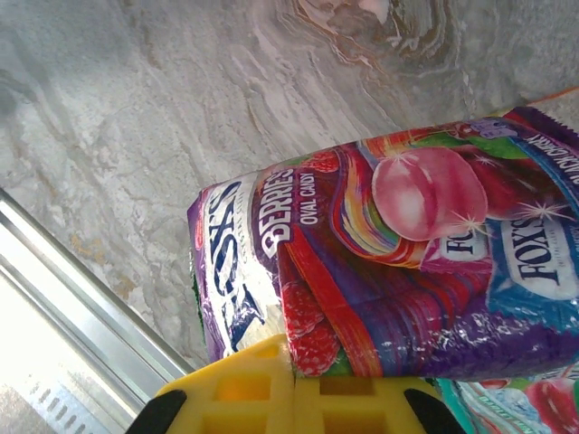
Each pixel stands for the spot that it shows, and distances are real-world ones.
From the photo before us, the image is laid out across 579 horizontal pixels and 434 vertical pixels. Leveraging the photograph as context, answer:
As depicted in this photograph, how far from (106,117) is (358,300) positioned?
279 millimetres

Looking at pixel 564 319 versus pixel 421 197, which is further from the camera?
pixel 421 197

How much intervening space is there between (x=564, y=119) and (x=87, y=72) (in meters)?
0.333

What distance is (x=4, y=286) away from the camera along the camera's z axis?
309mm

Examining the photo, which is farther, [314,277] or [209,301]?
[209,301]

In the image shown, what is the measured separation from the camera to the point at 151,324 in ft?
0.924

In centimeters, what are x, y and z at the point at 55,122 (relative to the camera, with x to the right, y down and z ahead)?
(-19.4, -7.8, 28.8)

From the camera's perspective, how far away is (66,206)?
292mm

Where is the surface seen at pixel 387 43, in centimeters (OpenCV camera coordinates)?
(6.5, -11.6, 23.5)

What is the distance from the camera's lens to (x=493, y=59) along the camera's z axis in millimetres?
223

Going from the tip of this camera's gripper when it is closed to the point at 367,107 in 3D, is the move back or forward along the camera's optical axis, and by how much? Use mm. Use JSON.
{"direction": "forward", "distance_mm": 147}

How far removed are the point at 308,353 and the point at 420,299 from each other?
25mm

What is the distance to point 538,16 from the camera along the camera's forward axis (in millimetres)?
217

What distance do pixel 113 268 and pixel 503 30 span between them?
1.077 ft

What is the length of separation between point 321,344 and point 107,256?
0.885ft

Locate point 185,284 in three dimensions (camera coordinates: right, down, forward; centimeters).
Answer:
(-8.1, 5.2, 27.4)

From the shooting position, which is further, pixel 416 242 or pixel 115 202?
pixel 115 202

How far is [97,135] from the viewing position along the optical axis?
28.1cm

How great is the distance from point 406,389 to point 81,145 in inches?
12.04

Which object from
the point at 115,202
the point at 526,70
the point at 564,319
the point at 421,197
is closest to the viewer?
the point at 564,319

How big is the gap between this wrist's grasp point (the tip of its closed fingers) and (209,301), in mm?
31

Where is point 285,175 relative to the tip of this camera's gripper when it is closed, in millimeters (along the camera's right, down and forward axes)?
(-3, -48, 14)

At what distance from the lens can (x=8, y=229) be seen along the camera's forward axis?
1.001 feet

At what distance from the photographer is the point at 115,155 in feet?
0.917

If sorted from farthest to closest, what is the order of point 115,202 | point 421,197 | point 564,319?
point 115,202 > point 421,197 > point 564,319

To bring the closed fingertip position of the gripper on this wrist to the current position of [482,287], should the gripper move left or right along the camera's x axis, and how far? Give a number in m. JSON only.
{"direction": "right", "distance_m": 0.038}

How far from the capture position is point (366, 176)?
0.321 feet
